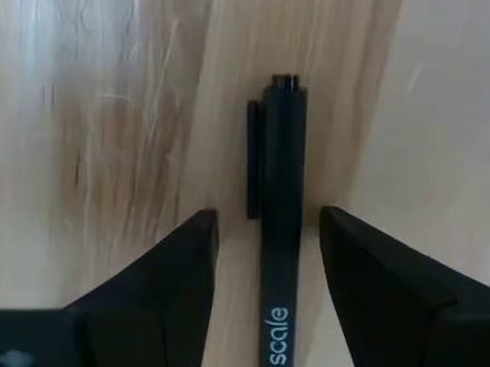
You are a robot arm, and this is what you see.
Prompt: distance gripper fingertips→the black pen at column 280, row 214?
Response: 1.0 cm.

